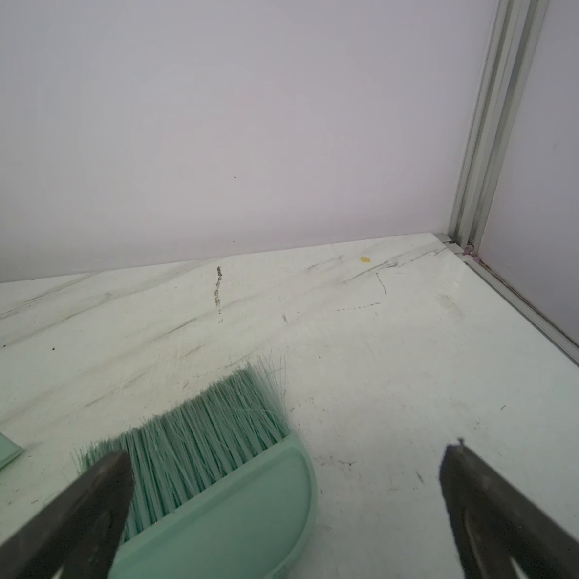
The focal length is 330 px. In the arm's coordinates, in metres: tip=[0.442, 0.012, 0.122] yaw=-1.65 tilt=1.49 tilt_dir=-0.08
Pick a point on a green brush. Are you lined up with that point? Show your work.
Green brush: pixel (225, 490)
Spot straight below the gripper: below the picture
Offset right in the picture: about -0.037 m
Offset up in the picture: about 0.048 m
Picture right, in the arm's axes = (cos(yaw), sin(yaw)) = (cos(-1.65), sin(-1.65)) = (-0.079, -0.997)
Picture up, in the arm's axes = (-sin(yaw), cos(yaw)) = (0.997, -0.079)
Move = offset right * picture right + offset up * picture up = -0.037 * (-0.079, -0.997) + 0.048 * (0.997, -0.079) = (0.051, 0.033) m
Target = tip + move = (0.442, 0.012) + (0.051, 0.033) = (0.493, 0.045) m
Distance to move = sqrt(0.051^2 + 0.033^2) = 0.061 m
Lined up (within 0.02 m)? 0.061 >= 0.02, so no
